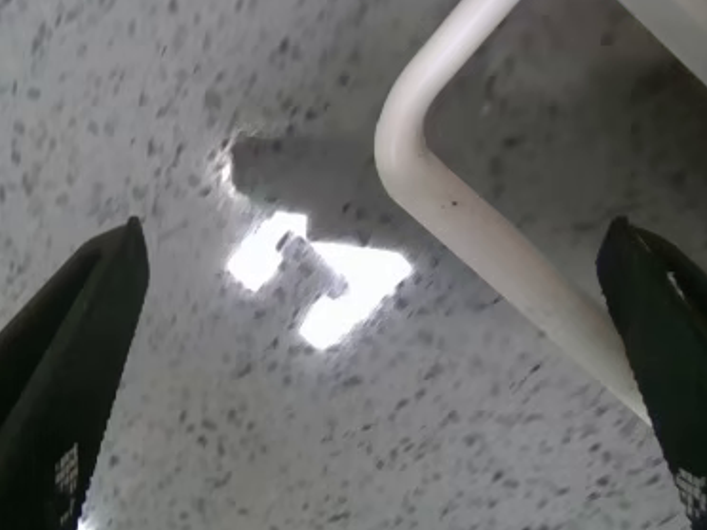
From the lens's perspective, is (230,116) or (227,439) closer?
(230,116)

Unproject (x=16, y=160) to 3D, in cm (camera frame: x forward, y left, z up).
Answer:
(16.1, 9.1, 2.8)

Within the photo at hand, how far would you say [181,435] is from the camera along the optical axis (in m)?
0.187

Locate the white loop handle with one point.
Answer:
(481, 209)

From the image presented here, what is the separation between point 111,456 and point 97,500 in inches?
0.84

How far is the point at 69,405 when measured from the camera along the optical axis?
0.088 meters

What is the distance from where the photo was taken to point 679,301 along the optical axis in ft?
0.328

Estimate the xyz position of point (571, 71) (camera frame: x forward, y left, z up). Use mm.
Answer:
(137, -47, 42)

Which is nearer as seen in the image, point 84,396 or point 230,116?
point 84,396

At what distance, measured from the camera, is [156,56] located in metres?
0.147

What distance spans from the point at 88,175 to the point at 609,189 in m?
0.130

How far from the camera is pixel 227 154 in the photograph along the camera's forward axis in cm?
15.3

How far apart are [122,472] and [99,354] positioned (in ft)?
0.376

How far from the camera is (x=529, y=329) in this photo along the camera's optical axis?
0.160 meters

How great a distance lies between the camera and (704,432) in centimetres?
9.1

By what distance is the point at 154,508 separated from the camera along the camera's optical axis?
0.658 ft
